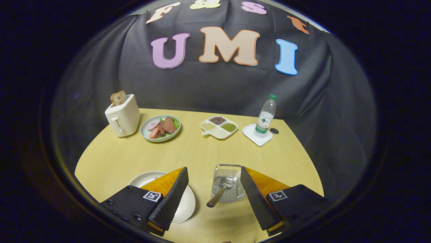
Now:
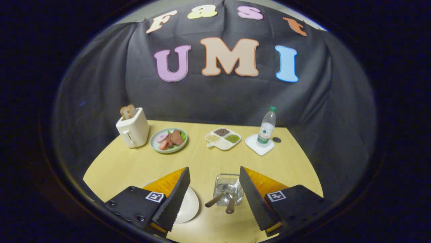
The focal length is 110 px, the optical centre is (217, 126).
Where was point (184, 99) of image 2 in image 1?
[178, 86]
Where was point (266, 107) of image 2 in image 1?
[264, 97]
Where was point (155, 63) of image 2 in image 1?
[151, 51]
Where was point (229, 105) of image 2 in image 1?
[226, 94]
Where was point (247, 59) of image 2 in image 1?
[247, 48]
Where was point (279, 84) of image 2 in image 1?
[278, 75]
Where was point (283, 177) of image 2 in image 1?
[282, 170]
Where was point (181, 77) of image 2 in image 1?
[177, 64]
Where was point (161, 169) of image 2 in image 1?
[151, 159]
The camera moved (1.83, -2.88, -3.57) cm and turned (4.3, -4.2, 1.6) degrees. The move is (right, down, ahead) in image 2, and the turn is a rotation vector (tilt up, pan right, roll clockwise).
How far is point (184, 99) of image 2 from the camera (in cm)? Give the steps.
Match in image 1: (178, 86)
Lens distortion: too large to triangulate
Depth ≈ 77.7 cm
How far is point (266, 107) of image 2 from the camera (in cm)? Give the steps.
Match in image 1: (264, 97)
Lens distortion: too large to triangulate
Depth ≈ 72.8 cm
